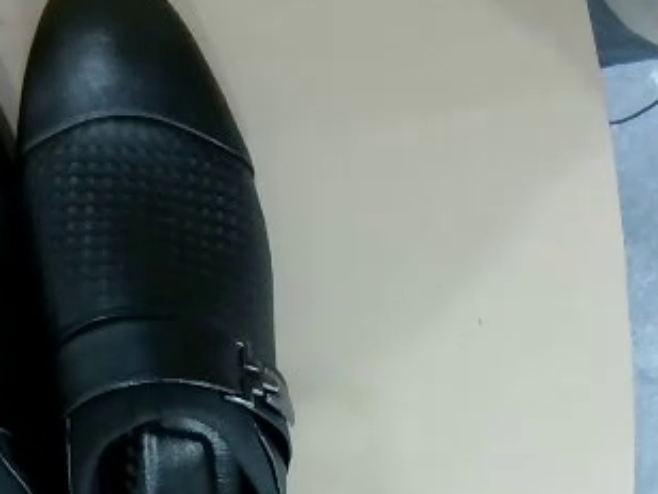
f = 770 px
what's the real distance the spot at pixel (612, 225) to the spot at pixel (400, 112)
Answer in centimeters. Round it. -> 11 cm
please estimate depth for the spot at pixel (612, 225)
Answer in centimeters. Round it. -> 35 cm
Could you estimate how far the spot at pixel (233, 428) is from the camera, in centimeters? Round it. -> 22 cm
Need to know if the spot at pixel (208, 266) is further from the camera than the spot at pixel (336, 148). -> No
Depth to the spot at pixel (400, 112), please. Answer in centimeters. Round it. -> 33 cm
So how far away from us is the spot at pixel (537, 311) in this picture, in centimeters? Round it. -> 35 cm
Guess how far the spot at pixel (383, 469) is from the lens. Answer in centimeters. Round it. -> 33 cm
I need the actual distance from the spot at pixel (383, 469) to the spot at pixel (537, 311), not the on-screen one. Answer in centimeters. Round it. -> 10 cm
